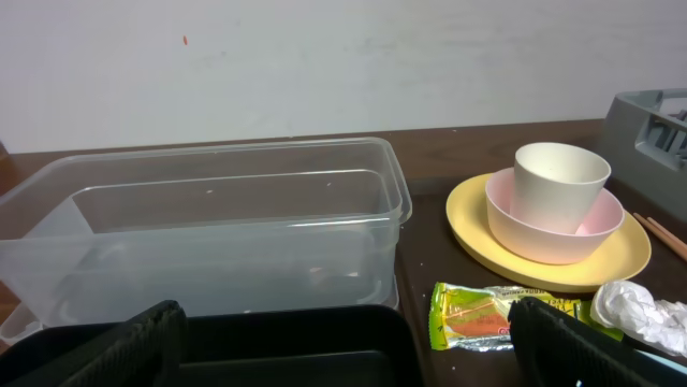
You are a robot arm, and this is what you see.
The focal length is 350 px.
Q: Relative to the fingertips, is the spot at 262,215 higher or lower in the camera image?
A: higher
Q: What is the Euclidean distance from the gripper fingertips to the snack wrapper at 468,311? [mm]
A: approximately 211 mm
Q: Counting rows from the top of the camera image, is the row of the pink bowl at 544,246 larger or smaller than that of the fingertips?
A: smaller
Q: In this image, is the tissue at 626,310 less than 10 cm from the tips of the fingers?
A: no
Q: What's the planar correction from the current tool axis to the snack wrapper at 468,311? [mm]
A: 97 mm to the right, 130 mm down
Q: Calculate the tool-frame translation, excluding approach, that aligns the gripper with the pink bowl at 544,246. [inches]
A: 6.8 in to the right, 4.0 in down
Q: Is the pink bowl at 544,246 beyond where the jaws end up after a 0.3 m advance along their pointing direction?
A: no
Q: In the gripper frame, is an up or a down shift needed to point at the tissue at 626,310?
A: down
